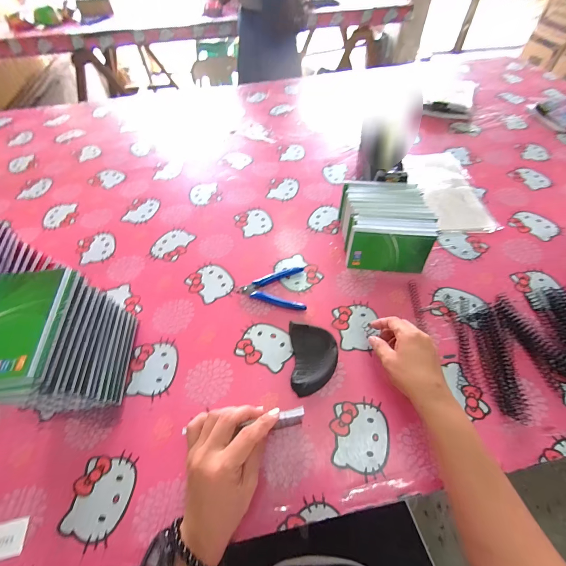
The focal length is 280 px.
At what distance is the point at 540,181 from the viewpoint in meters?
0.64

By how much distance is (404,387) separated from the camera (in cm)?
32.6

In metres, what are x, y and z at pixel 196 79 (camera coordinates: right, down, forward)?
(-0.666, -1.571, 2.162)

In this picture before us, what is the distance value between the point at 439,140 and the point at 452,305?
520mm

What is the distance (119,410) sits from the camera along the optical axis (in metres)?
0.39

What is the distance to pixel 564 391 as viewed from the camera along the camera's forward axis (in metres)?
0.38

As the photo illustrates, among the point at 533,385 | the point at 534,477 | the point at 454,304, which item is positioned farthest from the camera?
the point at 534,477

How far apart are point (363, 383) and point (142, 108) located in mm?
1121

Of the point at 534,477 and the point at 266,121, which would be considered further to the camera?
the point at 534,477

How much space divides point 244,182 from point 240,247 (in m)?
0.21

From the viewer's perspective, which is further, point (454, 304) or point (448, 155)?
point (448, 155)

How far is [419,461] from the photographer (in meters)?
0.34

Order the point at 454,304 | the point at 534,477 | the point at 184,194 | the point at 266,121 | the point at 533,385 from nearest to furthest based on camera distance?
the point at 533,385 → the point at 454,304 → the point at 184,194 → the point at 266,121 → the point at 534,477

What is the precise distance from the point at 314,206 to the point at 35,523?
63.8 cm

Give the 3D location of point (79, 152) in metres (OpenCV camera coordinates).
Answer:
(-0.557, -0.359, 0.768)

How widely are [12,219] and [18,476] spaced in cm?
53.9

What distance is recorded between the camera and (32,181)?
70.4cm

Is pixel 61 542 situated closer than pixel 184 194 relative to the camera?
Yes

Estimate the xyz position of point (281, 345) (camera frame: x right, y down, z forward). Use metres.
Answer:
(-0.002, 0.096, 0.433)

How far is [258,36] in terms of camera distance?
150.3 centimetres

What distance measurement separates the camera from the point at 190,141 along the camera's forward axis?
81.3 cm

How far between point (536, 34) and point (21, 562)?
2969mm

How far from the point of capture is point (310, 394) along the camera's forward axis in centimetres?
38.0
